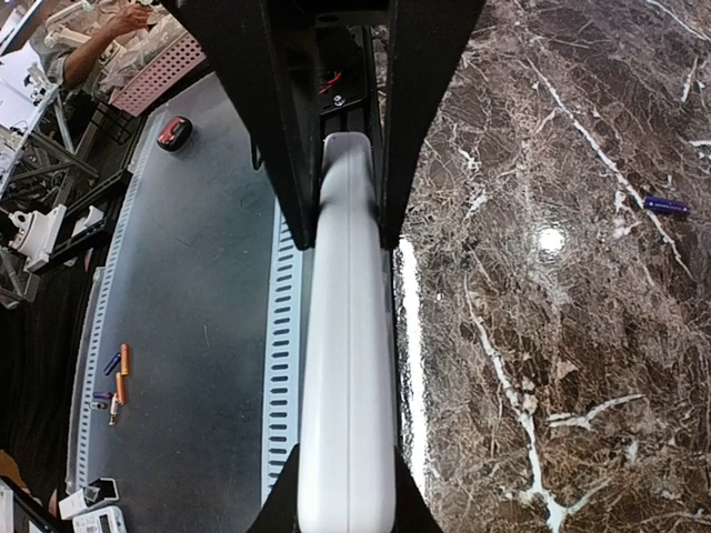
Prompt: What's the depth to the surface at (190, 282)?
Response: 17.1 inches

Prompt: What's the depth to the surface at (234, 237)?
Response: 16.8 inches

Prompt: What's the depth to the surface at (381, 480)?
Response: 2.2 inches

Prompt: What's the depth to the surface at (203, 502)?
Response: 12.2 inches

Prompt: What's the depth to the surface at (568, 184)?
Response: 10.9 inches

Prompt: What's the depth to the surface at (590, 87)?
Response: 11.6 inches

